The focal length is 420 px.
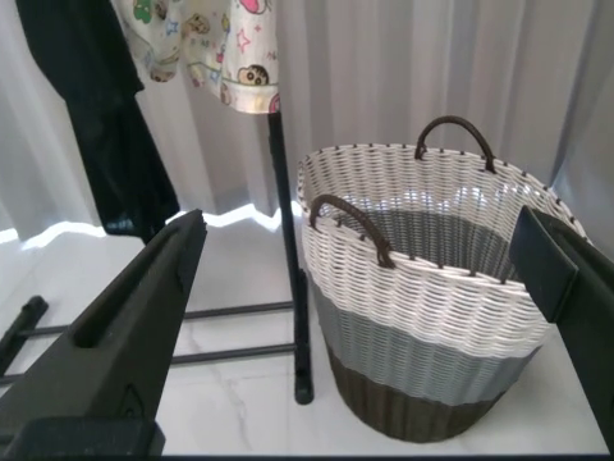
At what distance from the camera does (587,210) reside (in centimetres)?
125.4

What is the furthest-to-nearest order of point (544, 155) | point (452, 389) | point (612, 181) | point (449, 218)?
point (544, 155) > point (612, 181) > point (449, 218) > point (452, 389)

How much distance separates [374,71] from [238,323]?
0.850m

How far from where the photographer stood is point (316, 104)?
1.343 meters

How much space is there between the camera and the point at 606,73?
118.8 centimetres

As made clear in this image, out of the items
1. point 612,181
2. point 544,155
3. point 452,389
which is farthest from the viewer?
point 544,155

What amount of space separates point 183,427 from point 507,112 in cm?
131.3

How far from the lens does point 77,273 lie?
128.0cm

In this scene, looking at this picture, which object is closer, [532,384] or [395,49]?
[532,384]

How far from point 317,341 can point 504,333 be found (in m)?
0.547

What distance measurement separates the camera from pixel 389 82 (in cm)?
129.2

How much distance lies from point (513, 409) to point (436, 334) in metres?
0.405

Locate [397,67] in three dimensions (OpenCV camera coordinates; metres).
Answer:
(0.282, -0.507, 1.263)

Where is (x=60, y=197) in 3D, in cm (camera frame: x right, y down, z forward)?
(-88.3, -11.8, 152.2)

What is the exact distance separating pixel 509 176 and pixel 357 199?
0.303m

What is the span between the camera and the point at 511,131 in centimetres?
137.8

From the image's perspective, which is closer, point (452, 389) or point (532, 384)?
point (452, 389)

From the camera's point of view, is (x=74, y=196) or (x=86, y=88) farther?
(x=74, y=196)

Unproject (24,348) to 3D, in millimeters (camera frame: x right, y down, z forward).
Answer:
(-692, 291, 1040)

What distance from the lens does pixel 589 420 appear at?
77.8cm

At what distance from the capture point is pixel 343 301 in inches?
24.84

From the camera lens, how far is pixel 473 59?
1241 mm

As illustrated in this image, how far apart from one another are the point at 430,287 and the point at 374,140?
0.978m
